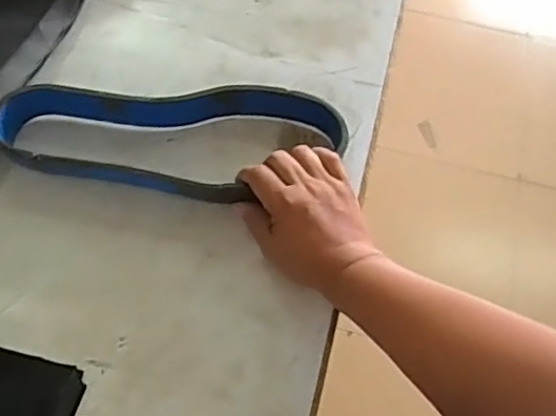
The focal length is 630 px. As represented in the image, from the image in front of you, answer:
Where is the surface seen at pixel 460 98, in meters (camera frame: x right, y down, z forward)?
(0.491, -0.295, 1.697)

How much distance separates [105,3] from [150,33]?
65 millimetres

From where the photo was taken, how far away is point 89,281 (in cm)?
53.8

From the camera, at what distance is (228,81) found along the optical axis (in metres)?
0.616

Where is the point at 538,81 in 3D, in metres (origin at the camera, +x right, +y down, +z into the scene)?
(0.703, -0.342, 1.707)

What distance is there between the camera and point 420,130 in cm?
168.4

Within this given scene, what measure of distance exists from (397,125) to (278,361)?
1269mm

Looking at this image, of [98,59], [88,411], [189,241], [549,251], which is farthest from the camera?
[549,251]

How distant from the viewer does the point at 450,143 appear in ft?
5.585

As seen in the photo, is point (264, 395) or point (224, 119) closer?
point (264, 395)

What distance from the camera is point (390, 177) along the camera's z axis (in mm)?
1735

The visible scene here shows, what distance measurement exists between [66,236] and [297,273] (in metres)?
0.205

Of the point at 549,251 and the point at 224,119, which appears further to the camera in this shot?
the point at 549,251

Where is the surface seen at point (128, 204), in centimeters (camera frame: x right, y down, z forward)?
(-13.4, -0.3, 56.6)

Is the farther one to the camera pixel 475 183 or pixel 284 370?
pixel 475 183

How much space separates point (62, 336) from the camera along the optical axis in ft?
1.696

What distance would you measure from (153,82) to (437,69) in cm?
120.2

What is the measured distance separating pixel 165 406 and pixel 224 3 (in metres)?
0.424

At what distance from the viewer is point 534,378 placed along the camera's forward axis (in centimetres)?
36.8

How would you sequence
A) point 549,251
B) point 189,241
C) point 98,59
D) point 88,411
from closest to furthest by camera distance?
1. point 88,411
2. point 189,241
3. point 98,59
4. point 549,251

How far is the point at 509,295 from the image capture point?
1.673 metres

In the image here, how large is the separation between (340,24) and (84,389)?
0.445 m

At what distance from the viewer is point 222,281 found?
1.788 ft
